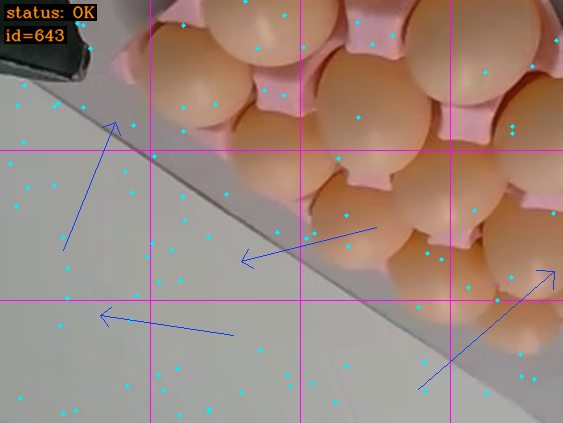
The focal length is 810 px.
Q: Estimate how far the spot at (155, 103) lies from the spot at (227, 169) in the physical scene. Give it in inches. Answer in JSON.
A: {"answer_in": 3.7}
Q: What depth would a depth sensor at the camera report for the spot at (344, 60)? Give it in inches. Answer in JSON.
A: {"answer_in": 10.4}
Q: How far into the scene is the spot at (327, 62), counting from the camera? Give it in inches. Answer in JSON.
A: {"answer_in": 10.8}
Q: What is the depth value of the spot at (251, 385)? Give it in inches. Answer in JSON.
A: {"answer_in": 22.1}
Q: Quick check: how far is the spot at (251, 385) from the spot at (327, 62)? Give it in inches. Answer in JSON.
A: {"answer_in": 13.1}
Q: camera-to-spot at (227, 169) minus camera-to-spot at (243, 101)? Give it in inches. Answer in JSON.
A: {"answer_in": 3.5}
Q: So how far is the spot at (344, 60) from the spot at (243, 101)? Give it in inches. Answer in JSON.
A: {"answer_in": 1.6}
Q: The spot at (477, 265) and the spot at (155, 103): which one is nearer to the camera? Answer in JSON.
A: {"answer": "spot at (155, 103)"}
